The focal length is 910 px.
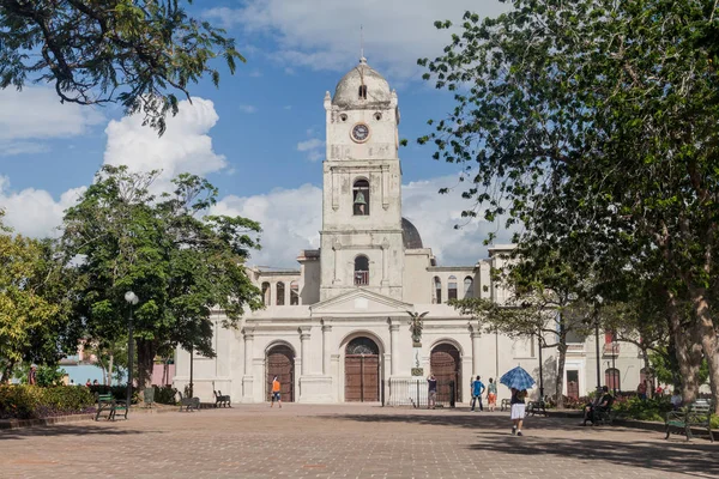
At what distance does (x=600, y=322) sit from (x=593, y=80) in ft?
85.7

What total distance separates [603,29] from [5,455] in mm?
14590

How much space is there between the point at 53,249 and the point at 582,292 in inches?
853

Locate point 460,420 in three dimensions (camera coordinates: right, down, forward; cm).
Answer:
(304, 544, 2725)

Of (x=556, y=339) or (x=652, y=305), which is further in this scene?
(x=556, y=339)

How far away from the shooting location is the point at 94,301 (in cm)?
3653

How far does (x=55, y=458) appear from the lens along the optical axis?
13.7m

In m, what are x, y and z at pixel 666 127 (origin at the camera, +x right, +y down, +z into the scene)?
(6.10, -2.23, 18.05)

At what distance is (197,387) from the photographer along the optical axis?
54438mm

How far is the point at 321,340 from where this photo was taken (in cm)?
5431

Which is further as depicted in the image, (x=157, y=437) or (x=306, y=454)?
(x=157, y=437)

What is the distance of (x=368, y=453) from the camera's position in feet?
49.6

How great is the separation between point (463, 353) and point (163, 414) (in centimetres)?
2569

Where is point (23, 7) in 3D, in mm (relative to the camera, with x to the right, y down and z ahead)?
(-5066, -3495, 13695)

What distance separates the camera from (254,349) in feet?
180

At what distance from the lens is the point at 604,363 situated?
67000 mm

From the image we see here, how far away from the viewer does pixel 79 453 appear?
47.9 feet

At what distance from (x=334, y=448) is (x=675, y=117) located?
9.18m

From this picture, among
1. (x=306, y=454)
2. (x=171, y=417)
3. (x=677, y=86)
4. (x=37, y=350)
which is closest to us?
(x=306, y=454)

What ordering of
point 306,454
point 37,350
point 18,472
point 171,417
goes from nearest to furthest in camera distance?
point 18,472, point 306,454, point 171,417, point 37,350

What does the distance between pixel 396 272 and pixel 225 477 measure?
44.9 m

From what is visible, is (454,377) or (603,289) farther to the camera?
(454,377)

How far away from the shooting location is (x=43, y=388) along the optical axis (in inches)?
955
